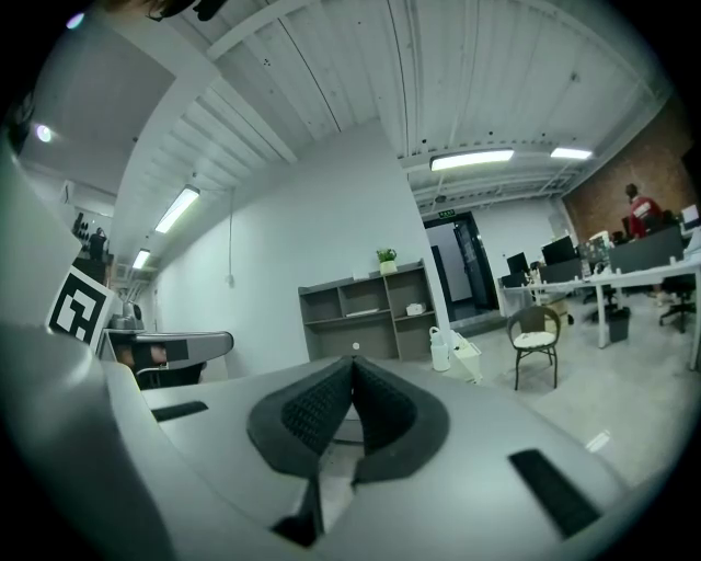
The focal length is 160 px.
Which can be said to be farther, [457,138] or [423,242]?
[457,138]

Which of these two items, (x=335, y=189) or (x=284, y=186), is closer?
(x=335, y=189)

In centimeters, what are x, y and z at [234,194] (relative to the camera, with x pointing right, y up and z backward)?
(-151.1, 108.2, -174.3)

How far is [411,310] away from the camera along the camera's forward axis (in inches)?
35.89

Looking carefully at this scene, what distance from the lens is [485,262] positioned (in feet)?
9.810

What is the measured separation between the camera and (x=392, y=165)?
3.847 feet

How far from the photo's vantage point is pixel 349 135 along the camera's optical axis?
1.341 metres

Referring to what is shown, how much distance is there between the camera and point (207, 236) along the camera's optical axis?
1.826m

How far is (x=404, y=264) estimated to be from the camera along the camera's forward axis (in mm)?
1068

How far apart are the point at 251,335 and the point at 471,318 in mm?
3823

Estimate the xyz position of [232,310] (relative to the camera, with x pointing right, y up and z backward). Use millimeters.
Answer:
(-1246, -343, -1497)

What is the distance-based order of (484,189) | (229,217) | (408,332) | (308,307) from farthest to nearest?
(484,189)
(229,217)
(308,307)
(408,332)

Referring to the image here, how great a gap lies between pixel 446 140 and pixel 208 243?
339.5 cm

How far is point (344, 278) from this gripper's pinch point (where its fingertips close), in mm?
1069

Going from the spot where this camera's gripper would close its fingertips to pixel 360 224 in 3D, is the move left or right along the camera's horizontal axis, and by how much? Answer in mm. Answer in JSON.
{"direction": "right", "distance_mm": 75}

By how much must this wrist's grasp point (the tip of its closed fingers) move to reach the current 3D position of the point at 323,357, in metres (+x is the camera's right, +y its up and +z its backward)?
(-0.203, -0.548, -1.056)

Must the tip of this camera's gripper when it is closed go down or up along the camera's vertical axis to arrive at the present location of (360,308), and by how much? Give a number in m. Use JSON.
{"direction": "down", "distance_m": 0.157}

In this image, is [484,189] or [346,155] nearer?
[346,155]

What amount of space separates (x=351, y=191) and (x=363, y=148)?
19.29 inches

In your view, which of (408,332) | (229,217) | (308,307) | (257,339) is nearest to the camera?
(408,332)

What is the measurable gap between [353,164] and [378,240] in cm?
75.2

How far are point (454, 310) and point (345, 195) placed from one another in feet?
12.570

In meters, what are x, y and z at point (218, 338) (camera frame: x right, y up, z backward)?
(-0.141, -0.064, -0.142)

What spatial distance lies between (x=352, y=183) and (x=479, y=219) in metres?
3.424

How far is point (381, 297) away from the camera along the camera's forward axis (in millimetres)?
1087

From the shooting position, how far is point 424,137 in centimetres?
154.7

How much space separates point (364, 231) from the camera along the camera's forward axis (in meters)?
1.170
